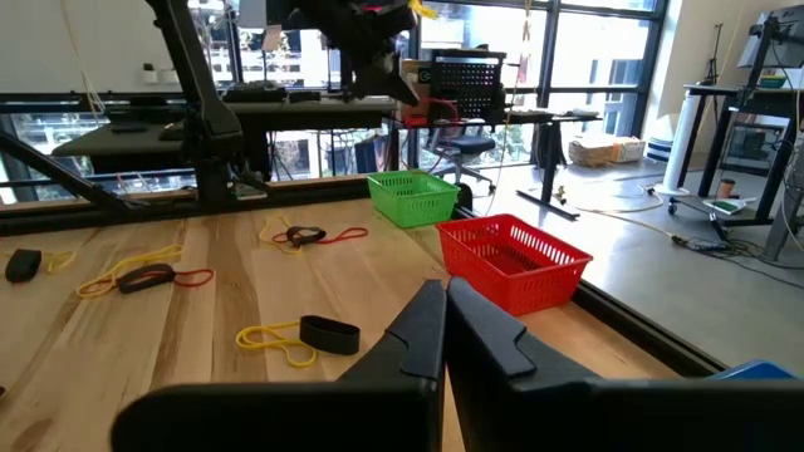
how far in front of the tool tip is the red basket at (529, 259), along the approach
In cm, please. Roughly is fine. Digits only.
36
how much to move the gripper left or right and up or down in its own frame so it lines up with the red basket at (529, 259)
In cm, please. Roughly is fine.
right 14, then down 16
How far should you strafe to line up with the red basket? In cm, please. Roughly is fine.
right 14
